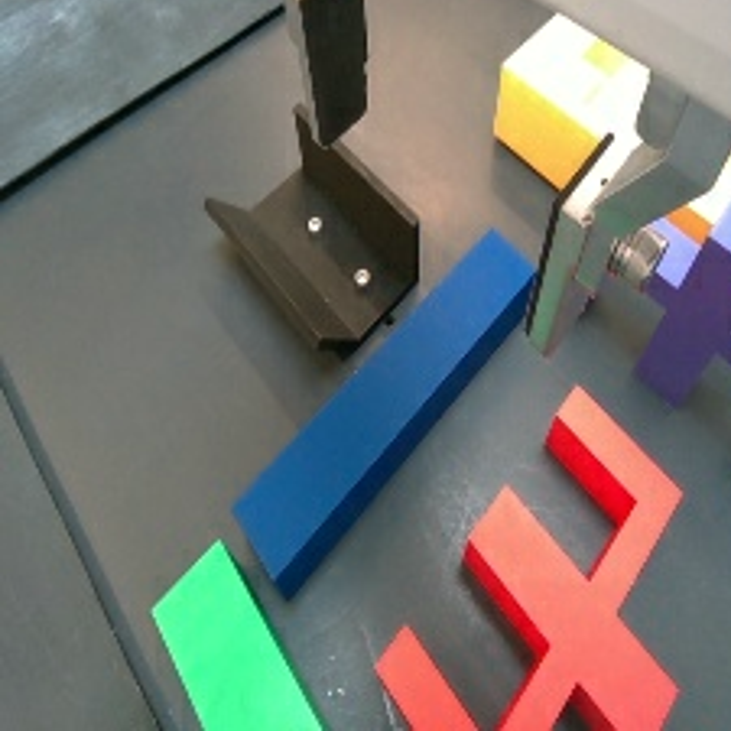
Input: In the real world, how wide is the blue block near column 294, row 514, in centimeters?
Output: Best guess: 4.8cm.
